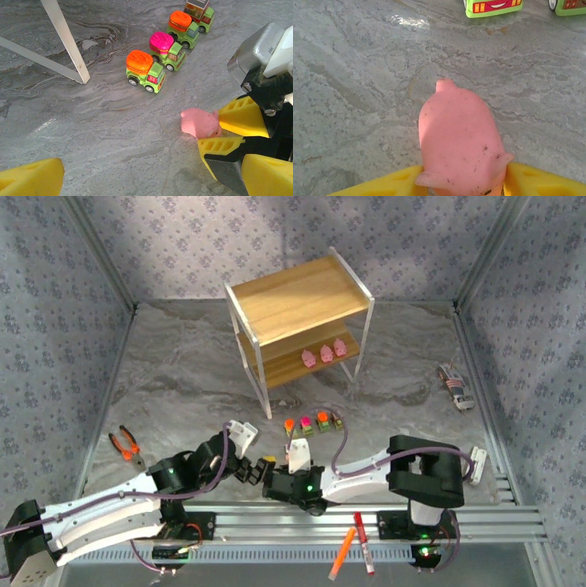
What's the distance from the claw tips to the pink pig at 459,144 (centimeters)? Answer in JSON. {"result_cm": 2.4}
